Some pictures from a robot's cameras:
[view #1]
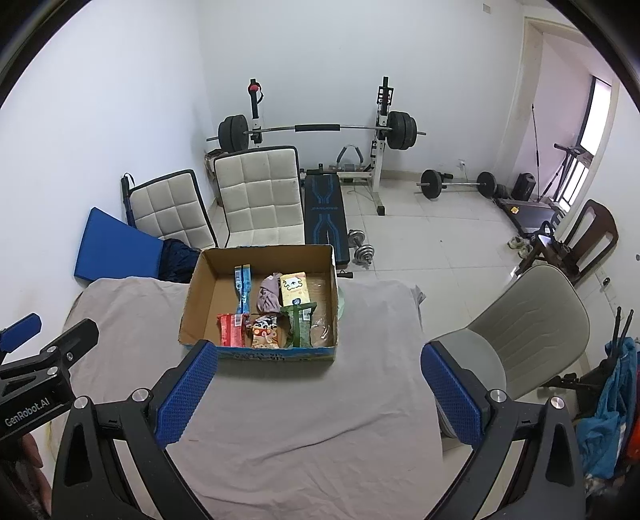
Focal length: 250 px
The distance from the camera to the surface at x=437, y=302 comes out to one hundred forty centimetres.
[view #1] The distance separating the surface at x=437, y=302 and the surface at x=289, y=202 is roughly one hundred six centimetres.
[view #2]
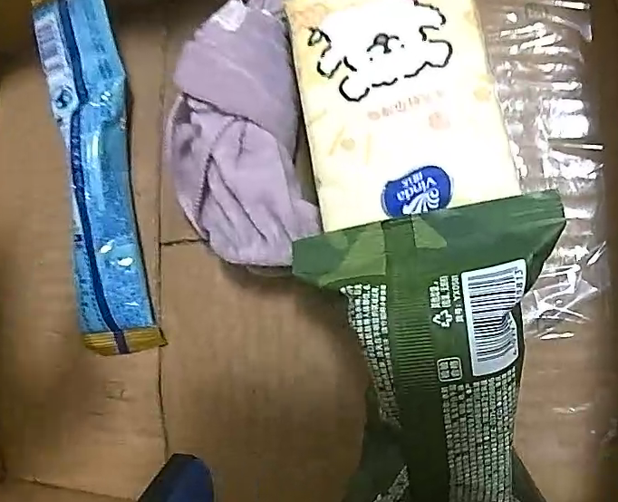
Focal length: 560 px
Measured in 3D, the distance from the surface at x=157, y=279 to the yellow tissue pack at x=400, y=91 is thirteen centimetres.
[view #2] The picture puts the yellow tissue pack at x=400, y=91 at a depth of sixteen centimetres.
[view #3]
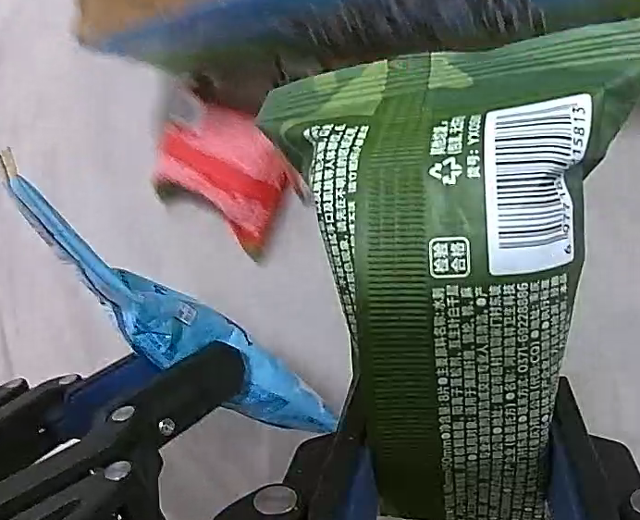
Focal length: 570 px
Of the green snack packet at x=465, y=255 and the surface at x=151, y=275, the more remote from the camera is the surface at x=151, y=275.
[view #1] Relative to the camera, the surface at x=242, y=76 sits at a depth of one hundred forty-five centimetres.
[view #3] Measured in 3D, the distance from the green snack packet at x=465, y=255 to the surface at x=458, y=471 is four centimetres.
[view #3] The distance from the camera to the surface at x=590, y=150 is eight centimetres.
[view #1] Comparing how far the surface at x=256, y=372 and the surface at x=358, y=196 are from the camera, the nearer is the surface at x=256, y=372.
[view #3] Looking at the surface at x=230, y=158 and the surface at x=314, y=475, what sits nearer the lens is the surface at x=314, y=475.
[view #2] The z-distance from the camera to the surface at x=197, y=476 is ten centimetres.
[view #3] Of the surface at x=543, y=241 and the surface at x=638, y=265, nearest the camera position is the surface at x=543, y=241.
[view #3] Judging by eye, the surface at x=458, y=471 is ten centimetres from the camera.
